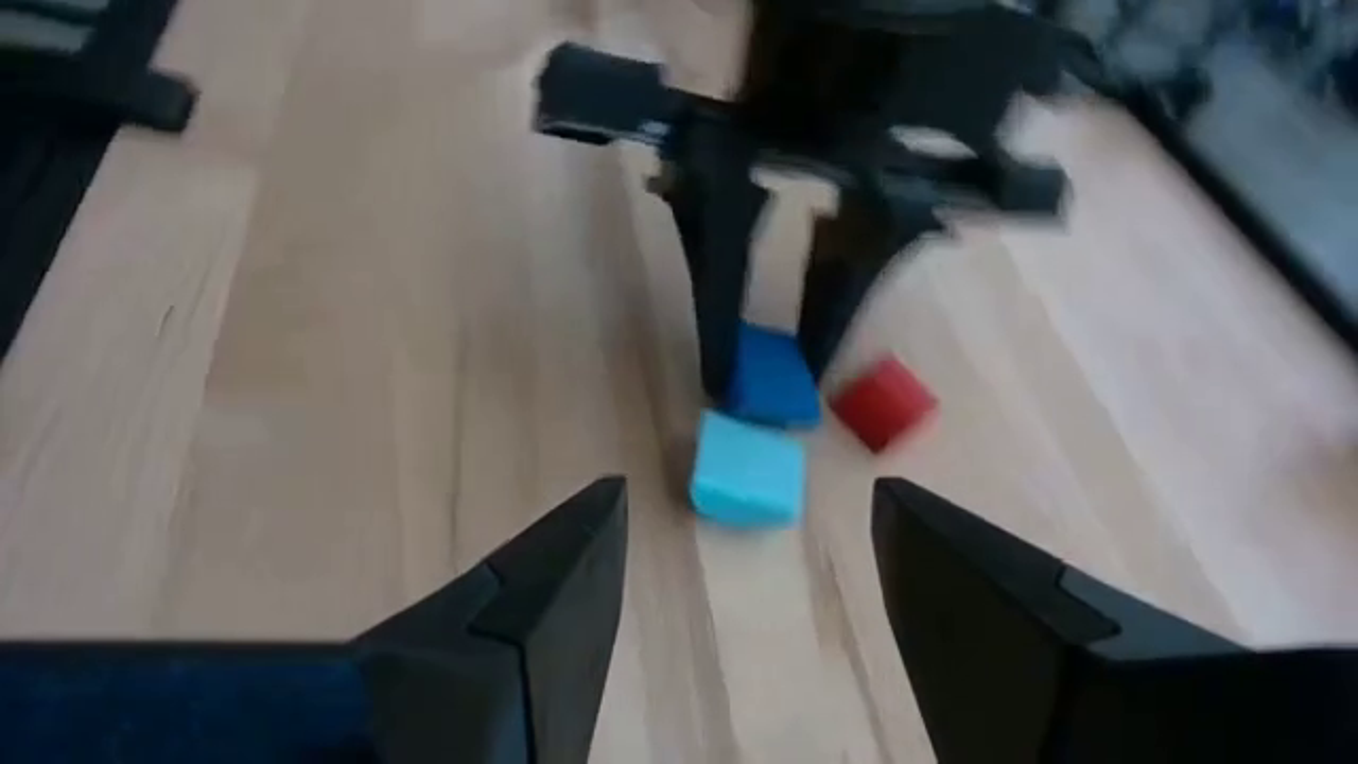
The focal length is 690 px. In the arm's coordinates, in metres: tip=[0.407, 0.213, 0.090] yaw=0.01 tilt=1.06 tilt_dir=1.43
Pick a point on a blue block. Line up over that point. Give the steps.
Blue block: pixel (747, 487)
Going straight down, the gripper lands at: (623, 682)
Error right in the picture ≈ 0.033 m
Error up in the picture ≈ 0.057 m
Picture right, in the arm's axes = (cos(yaw), sin(yaw)) = (cos(0.01), sin(0.01)) = (1.000, 0.010)
Picture up, in the arm's axes = (-sin(yaw), cos(yaw)) = (-0.010, 1.000)
Move = error right × picture right + error up × picture up = 0.033 × (1.000, 0.010) + 0.057 × (-0.010, 1.000) = (0.032, 0.057) m
Target = tip + move = (0.407, 0.213) + (0.032, 0.057) = (0.439, 0.270) m
Distance to move = √(0.032² + 0.057²) = 0.065 m
Lined up already (within 0.02 m)? 0.065 ≥ 0.02, so no
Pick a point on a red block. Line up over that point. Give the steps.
Red block: pixel (883, 402)
Going straight down, the gripper lands at: (623, 682)
Error right in the picture ≈ 0.092 m
Error up in the picture ≈ 0.107 m
Picture right, in the arm's axes = (cos(yaw), sin(yaw)) = (cos(0.01), sin(0.01)) = (1.000, 0.010)
Picture up, in the arm's axes = (-sin(yaw), cos(yaw)) = (-0.010, 1.000)
Move = error right × picture right + error up × picture up = 0.092 × (1.000, 0.010) + 0.107 × (-0.010, 1.000) = (0.091, 0.108) m
Target = tip + move = (0.407, 0.213) + (0.091, 0.108) = (0.498, 0.321) m
Distance to move = √(0.091² + 0.108²) = 0.141 m
Lined up already (within 0.02 m)? 0.141 ≥ 0.02, so no
